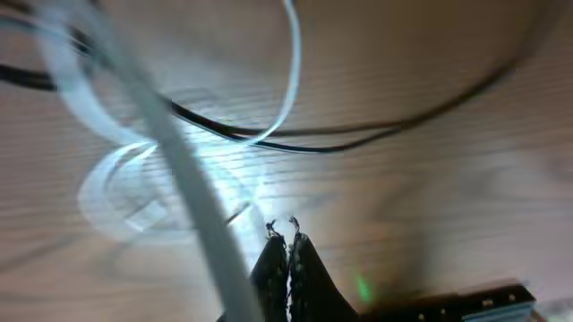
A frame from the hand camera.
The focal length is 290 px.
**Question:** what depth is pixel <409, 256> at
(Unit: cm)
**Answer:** roughly 29.2 cm

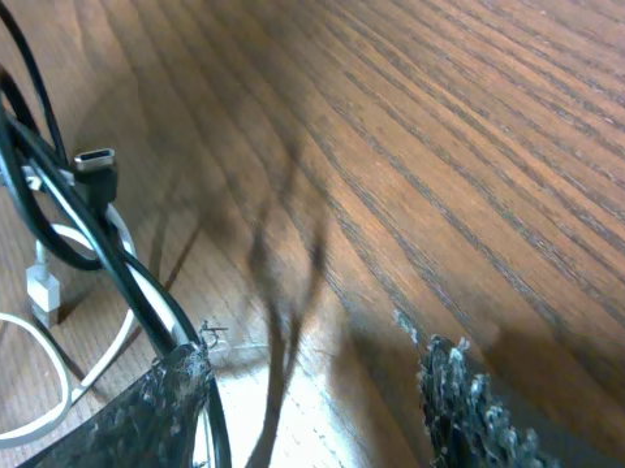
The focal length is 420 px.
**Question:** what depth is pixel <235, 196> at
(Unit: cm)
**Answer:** roughly 15.9 cm

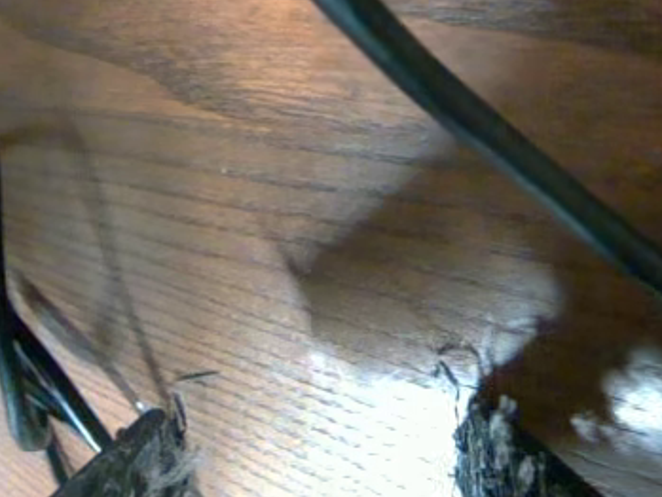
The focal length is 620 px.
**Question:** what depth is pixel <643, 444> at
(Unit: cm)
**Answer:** roughly 8.3 cm

